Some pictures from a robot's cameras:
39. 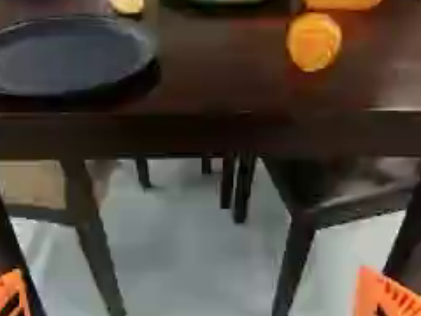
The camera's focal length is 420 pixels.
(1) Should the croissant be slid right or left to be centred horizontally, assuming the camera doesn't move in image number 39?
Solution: Left.
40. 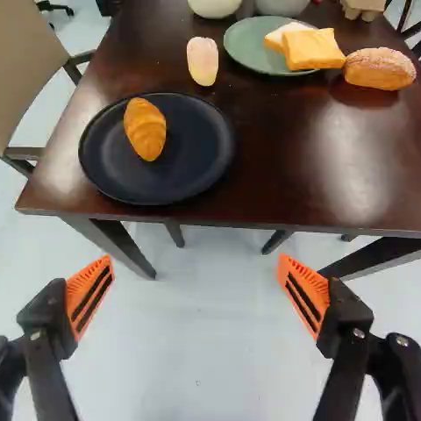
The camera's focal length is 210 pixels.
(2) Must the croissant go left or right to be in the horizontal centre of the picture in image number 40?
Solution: Right.
